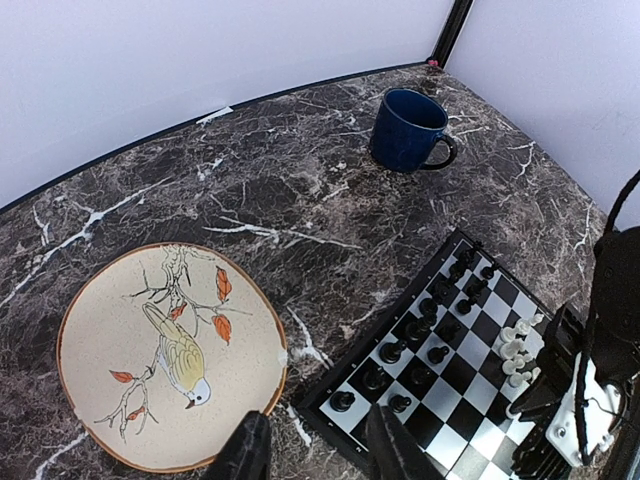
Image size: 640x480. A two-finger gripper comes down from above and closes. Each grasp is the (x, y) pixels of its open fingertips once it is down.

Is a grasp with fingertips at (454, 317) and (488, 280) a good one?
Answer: Yes

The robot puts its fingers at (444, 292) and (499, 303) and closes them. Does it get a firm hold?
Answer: No

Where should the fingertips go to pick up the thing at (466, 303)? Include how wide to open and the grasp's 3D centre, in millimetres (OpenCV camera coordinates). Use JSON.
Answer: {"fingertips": [[455, 322], [486, 275]], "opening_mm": 78, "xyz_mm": [170, 59, 333]}

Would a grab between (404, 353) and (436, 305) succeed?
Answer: No

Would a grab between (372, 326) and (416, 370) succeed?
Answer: Yes

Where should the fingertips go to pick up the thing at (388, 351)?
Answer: [[389, 322], [394, 382]]

